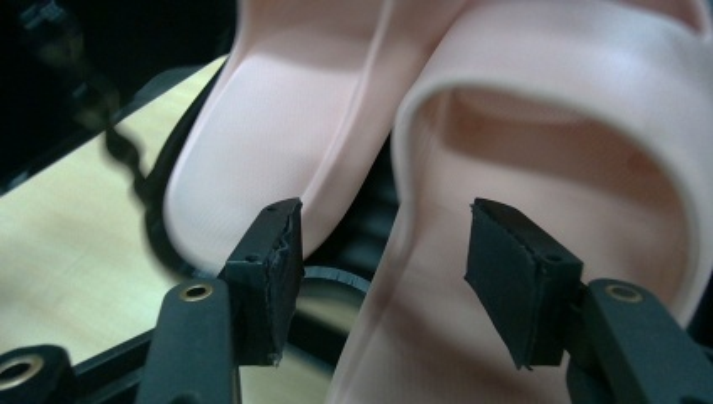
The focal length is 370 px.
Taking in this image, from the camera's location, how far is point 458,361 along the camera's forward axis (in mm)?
148

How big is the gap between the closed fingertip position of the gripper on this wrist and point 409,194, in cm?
6.0

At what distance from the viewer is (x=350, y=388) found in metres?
0.152

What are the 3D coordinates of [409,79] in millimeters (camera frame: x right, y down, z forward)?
(26, -60, 180)

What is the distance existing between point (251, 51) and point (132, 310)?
0.714 ft

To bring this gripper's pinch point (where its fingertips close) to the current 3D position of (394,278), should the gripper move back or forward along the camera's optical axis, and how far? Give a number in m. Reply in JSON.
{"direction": "forward", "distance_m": 0.052}

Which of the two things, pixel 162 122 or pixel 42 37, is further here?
pixel 162 122

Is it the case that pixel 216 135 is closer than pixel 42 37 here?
No

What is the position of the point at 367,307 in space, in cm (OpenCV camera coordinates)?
(0.5, 4.6, 15.9)

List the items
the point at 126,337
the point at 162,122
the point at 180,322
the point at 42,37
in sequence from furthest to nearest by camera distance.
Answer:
the point at 162,122, the point at 126,337, the point at 42,37, the point at 180,322

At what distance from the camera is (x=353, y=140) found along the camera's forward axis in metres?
0.166

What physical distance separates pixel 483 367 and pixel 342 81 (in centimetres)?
14.4

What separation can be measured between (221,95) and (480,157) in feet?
0.433

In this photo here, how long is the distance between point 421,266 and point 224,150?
0.104 metres

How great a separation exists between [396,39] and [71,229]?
13.42 inches

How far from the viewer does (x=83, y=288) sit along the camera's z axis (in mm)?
292

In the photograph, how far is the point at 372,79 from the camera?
0.568 feet

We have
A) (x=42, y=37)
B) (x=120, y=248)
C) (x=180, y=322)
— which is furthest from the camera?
(x=120, y=248)

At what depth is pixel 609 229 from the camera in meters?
0.154

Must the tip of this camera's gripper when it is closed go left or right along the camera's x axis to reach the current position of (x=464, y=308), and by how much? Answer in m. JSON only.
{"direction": "right", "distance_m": 0.038}

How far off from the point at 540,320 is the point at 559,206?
105 millimetres

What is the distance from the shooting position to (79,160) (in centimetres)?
40.5

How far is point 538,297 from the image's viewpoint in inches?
2.96

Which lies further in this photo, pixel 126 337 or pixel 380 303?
pixel 126 337

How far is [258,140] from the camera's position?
0.169m

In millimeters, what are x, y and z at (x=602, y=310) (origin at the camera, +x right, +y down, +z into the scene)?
(43, 19, 63)

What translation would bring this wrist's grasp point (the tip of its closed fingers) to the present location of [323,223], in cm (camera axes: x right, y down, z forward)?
(-2.3, 0.3, 4.8)
